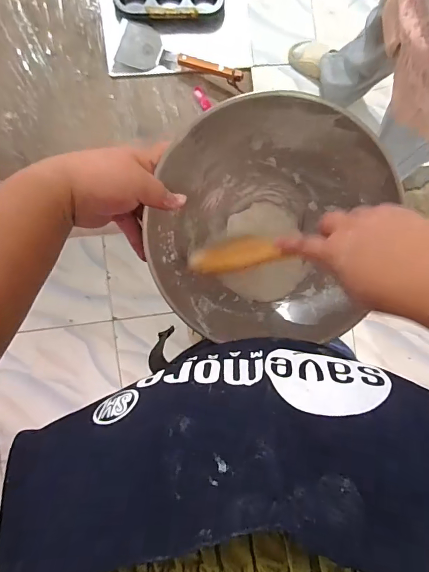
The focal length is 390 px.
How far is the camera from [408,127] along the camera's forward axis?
0.73 metres

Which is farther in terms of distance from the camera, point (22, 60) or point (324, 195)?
point (22, 60)

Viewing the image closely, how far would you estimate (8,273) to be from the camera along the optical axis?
30.0cm

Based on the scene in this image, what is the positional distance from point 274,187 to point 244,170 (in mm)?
42

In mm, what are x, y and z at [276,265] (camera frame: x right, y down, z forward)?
(74, -23, 449)

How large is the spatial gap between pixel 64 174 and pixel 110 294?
100.8cm

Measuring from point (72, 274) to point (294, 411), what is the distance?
110.0 centimetres

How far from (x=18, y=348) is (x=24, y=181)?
94.6 cm

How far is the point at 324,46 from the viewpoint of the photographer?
1271mm

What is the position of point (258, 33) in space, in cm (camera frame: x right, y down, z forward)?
(15.4, -85.1, 130.4)

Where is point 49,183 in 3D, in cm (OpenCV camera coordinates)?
(-11.8, -7.4, 29.4)

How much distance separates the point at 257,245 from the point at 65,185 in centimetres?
17.2

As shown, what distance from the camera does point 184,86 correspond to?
0.69 meters

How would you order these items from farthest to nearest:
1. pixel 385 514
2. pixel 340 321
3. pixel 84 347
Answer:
1. pixel 84 347
2. pixel 340 321
3. pixel 385 514

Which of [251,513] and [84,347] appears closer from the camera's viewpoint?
[251,513]

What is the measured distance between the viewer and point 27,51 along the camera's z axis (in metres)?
0.68

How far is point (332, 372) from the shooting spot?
218 mm

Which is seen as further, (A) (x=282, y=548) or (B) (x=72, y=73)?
(B) (x=72, y=73)

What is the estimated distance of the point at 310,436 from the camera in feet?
0.59

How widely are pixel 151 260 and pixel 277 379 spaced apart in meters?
0.20

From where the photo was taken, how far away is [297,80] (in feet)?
4.22

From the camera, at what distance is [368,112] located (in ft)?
4.07

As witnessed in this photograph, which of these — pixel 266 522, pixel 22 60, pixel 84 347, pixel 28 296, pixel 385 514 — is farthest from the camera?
pixel 84 347
